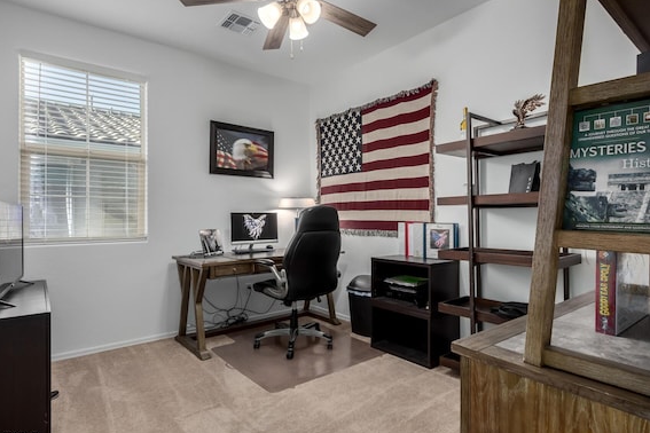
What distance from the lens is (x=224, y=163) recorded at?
12.3ft

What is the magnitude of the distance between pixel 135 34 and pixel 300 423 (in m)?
3.24

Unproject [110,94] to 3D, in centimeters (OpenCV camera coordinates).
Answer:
(-180, -103, 316)

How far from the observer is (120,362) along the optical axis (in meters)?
2.81

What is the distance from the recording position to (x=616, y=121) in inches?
24.0

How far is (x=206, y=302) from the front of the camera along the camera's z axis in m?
3.60

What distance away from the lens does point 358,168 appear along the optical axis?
12.6 feet

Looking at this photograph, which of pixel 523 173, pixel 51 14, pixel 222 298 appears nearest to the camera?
pixel 523 173

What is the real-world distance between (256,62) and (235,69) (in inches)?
9.6

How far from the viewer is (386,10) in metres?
2.85

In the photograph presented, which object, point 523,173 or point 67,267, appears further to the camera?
point 67,267

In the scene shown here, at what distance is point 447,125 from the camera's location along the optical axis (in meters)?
3.03

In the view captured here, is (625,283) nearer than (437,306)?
Yes

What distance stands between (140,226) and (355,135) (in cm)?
221

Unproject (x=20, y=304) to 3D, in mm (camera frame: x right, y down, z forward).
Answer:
(-1635, 470, 2016)

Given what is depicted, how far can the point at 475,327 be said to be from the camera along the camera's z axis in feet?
7.89

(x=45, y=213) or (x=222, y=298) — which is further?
(x=222, y=298)

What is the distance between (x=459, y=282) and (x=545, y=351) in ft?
7.88

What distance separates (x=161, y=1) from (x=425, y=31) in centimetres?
208

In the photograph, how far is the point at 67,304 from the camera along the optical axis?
290cm

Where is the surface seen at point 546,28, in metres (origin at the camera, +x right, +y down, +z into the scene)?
(1.44, -1.23, 2.45)

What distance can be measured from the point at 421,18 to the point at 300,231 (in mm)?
1930

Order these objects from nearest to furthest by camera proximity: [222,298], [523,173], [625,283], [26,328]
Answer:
1. [625,283]
2. [26,328]
3. [523,173]
4. [222,298]
